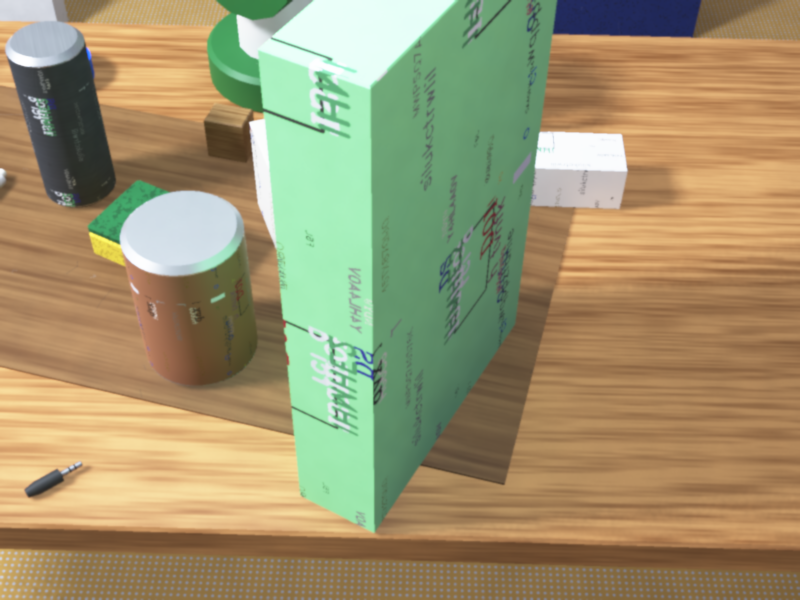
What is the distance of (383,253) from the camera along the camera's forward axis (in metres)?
0.498

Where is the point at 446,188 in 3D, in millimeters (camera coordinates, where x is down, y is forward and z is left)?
(-54, 540, -23)

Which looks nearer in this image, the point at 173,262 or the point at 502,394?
the point at 173,262

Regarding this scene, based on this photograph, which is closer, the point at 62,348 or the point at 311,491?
the point at 311,491

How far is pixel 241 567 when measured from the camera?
4.383 ft

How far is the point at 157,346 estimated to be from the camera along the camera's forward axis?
70.1cm

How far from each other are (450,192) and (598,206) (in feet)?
1.071

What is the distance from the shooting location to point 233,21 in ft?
3.151

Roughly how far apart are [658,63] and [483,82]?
504mm

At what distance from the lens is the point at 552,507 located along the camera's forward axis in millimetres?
667

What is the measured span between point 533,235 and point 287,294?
33.1 cm

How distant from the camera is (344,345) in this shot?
0.542 metres

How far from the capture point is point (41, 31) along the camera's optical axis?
76.8 centimetres

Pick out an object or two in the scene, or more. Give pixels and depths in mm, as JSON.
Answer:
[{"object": "box", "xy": [397, 222], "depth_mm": 499}, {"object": "block", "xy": [229, 132], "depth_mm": 862}]

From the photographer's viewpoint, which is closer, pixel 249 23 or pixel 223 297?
pixel 223 297

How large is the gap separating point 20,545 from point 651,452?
1.278 ft

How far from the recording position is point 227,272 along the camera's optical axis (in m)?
0.664

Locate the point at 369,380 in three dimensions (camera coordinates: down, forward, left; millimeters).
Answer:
(40, 550, 15)
